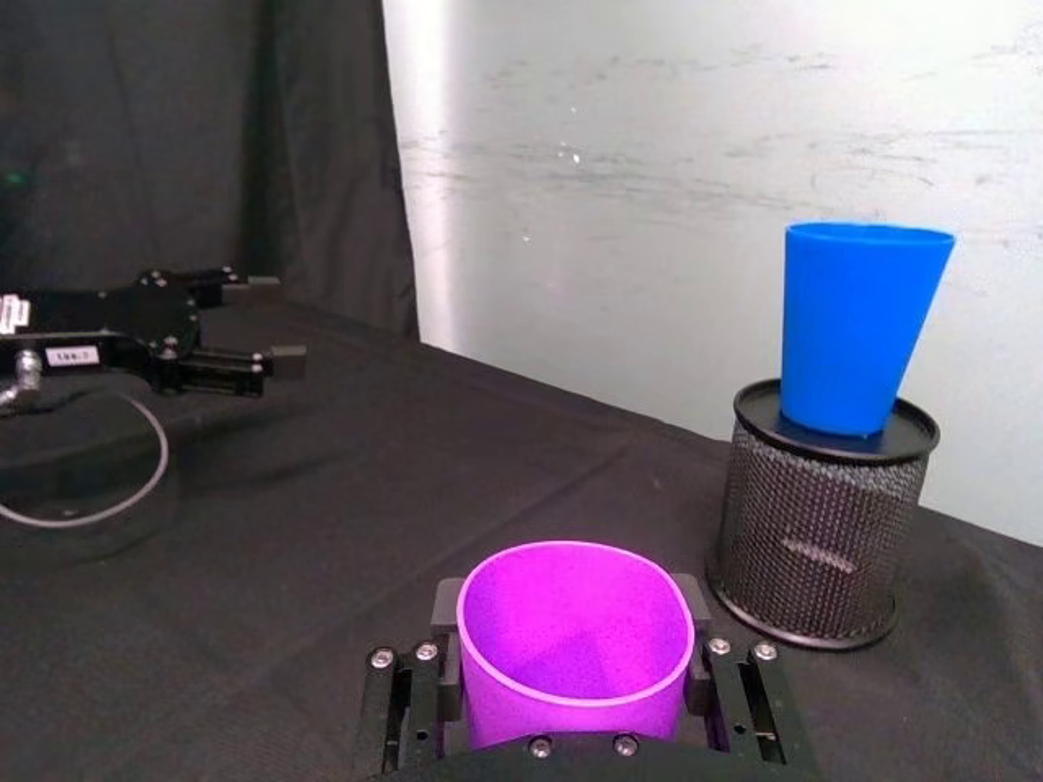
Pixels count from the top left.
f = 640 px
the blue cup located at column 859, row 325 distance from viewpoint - 247 millimetres
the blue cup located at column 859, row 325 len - 95 millimetres
